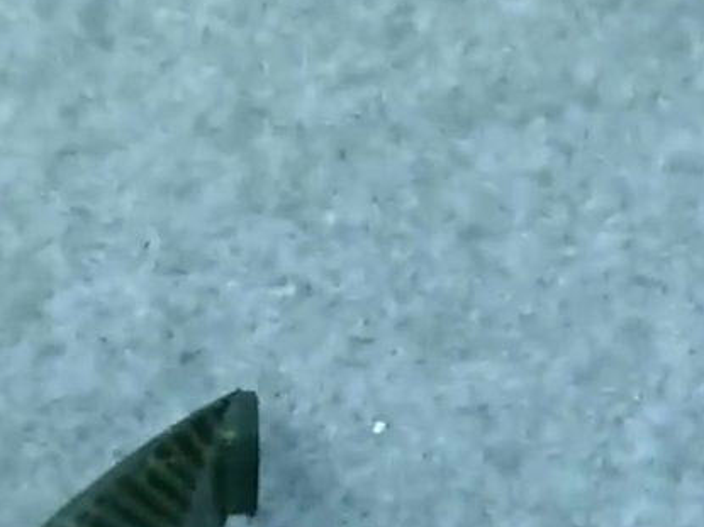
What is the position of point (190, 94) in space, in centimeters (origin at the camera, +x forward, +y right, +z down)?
(12.2, -2.6, -2.7)

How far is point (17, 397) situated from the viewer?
0.122 m

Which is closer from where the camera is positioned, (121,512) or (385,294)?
(121,512)

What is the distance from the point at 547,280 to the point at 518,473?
32 mm

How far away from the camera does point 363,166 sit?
4.90 inches

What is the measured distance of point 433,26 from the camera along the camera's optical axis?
0.409 ft

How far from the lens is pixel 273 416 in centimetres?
12.4

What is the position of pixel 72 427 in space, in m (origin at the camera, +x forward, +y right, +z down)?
(0.123, -0.046, 0.027)

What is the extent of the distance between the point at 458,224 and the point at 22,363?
0.074m

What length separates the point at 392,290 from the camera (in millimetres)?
125

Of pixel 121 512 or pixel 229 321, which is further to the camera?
pixel 229 321

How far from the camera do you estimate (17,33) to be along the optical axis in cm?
12.0

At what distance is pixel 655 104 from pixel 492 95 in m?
0.027

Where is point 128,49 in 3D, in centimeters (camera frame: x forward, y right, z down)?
(12.1, -3.6, -3.4)

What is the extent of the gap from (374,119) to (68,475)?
0.076 meters

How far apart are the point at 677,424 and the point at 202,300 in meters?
0.081

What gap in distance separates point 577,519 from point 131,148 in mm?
95

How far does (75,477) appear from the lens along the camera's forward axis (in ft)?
0.403

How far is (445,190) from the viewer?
4.94 inches

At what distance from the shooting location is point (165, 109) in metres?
0.122
